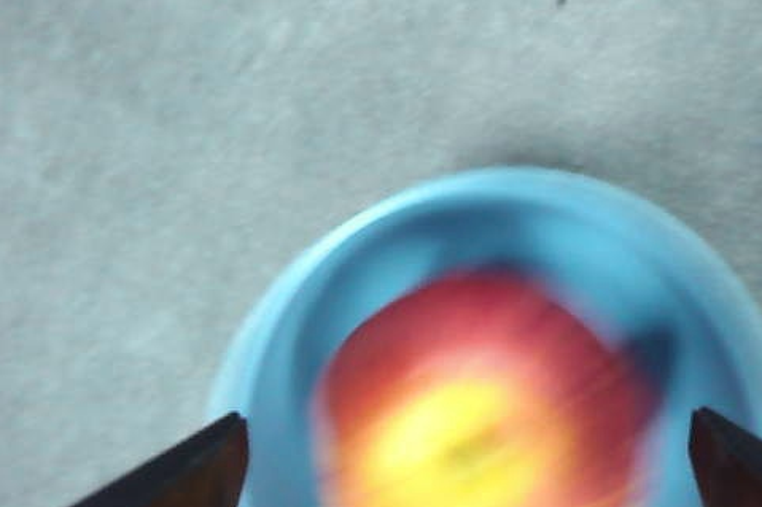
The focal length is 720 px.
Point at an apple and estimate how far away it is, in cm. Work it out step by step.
Position in the image: (479, 421)
Endpoints: (315, 444), (641, 444)
Span in pixels = 641 - 315 = 326 px
Actual span ~ 7.2 cm
Distance = focal length * actual span / span in pixels = 720 * 7.2 / 326 = 15.9 cm
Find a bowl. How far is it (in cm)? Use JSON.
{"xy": [624, 264], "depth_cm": 18.0}
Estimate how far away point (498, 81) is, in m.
0.220
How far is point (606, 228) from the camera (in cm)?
17.6
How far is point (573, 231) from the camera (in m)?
0.178
